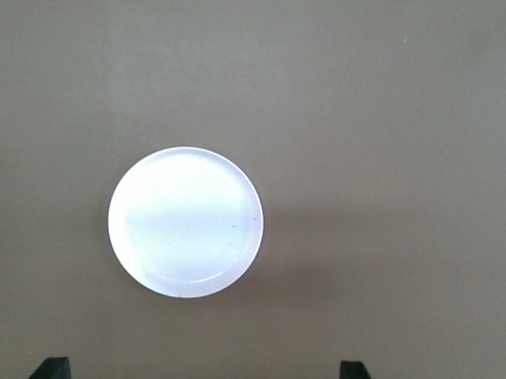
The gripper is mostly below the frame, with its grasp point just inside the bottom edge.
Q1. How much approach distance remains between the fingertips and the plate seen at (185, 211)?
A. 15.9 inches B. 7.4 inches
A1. A

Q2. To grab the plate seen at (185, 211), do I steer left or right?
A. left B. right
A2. A

